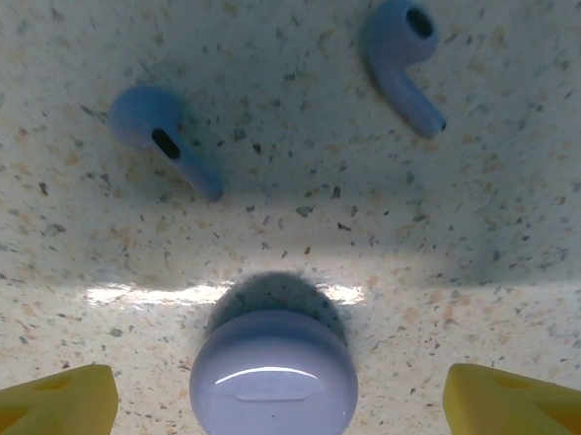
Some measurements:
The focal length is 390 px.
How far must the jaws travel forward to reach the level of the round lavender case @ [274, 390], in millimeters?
About 7 mm.

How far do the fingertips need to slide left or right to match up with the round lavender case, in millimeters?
1 mm left.

